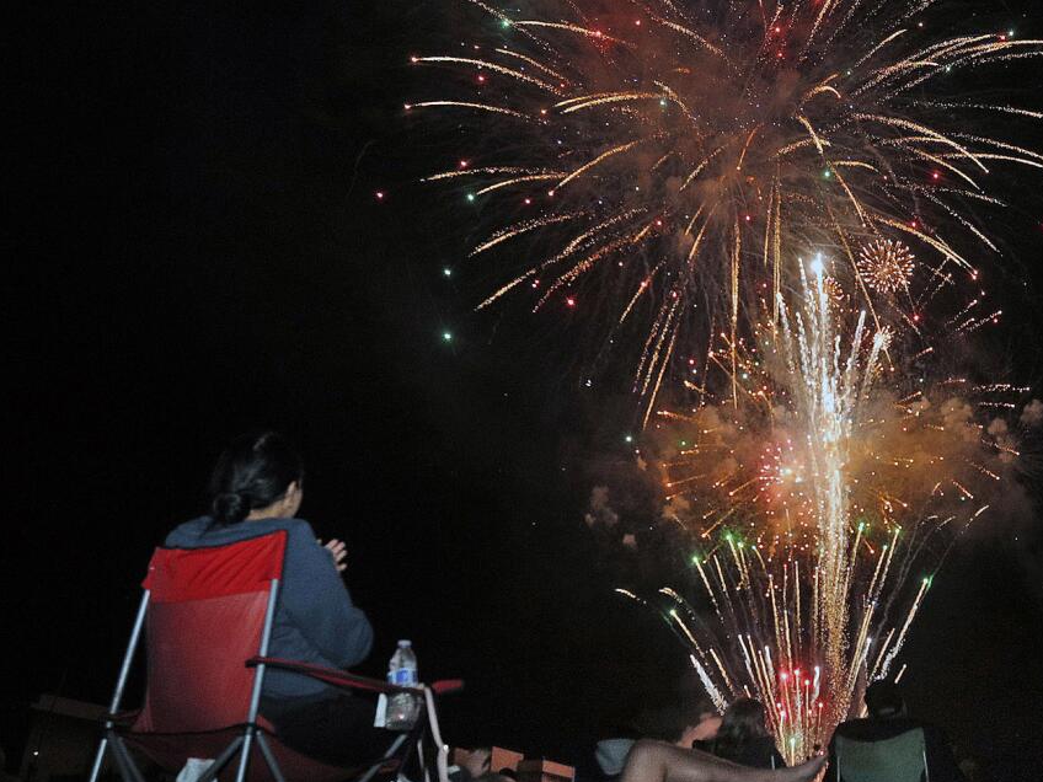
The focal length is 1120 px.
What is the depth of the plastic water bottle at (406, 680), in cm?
337.3
